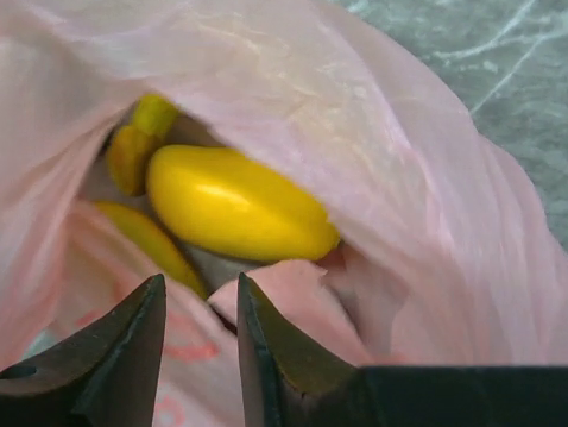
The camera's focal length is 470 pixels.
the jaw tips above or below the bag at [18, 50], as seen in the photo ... Below.
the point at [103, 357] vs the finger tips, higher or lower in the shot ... Lower.
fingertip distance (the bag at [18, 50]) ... 127 mm.
